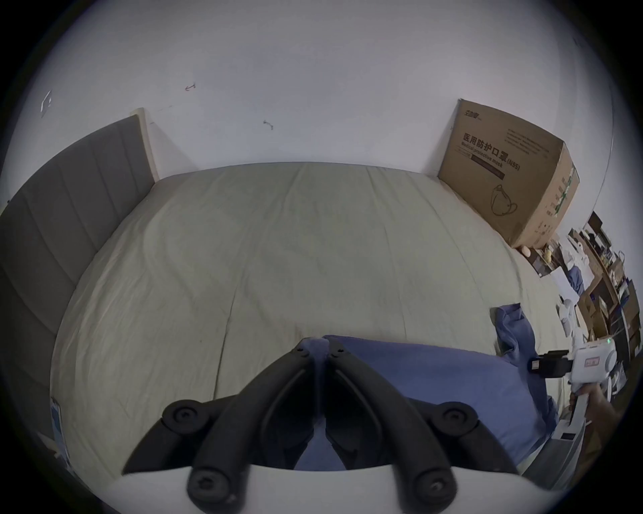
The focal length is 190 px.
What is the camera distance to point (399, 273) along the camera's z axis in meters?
0.352

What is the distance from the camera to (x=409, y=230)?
1.512ft

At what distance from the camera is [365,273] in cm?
34.4

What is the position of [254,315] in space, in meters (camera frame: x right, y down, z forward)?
(-0.101, 0.086, 0.266)

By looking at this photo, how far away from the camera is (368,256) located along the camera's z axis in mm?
379

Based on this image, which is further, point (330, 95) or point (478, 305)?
point (330, 95)

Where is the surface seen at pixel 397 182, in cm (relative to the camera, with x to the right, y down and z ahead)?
(30.7, -31.0, 70.3)

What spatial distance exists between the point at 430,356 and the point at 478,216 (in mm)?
727

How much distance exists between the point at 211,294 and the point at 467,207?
0.958 m

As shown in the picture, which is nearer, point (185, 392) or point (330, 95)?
point (185, 392)

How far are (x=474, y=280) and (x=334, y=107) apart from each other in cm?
80.1

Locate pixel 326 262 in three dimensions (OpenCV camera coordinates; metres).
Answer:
(0.008, 0.009, 0.356)

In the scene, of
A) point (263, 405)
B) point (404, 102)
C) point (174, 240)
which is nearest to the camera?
point (263, 405)

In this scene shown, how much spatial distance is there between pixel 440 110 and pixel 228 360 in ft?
3.989

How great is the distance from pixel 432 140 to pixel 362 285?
950 mm

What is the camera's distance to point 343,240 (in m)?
0.407

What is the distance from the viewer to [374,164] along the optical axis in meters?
0.852

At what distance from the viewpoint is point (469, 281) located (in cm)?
35.3

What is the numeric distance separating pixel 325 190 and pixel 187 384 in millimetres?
583

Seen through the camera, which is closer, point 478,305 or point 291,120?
point 478,305

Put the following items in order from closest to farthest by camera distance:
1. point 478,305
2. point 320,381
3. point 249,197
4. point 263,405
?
point 263,405
point 320,381
point 478,305
point 249,197

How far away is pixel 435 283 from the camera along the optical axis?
342 millimetres

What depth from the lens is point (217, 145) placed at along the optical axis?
0.659 metres
